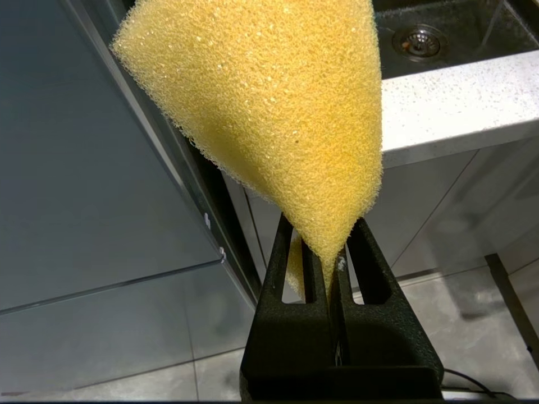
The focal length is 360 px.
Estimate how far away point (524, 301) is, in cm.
101.4
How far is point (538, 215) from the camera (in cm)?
78.9
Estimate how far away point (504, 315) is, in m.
1.111
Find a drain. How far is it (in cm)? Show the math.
Pixel: (419, 41)
Endpoints: (396, 51), (445, 36)
Span in the image = sqrt((445 - 396)^2 + (51 - 36)^2) = 51 px
Physical span ≈ 11.2 cm
Depth = focal length * physical span / span in the image = 360 * 11.2 / 51 = 79.1 cm
